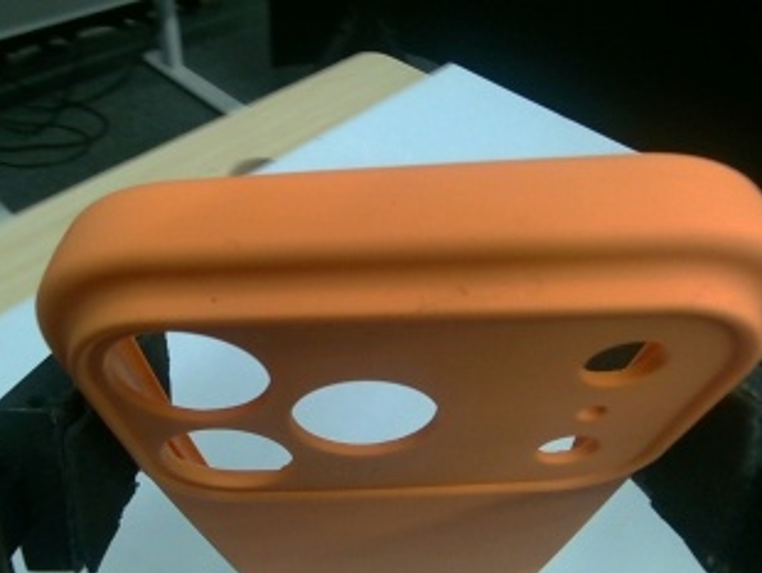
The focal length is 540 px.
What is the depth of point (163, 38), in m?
1.675
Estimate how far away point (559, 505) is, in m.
0.081
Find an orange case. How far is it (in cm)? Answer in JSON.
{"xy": [421, 296], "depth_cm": 4.7}
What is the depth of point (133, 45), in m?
1.873
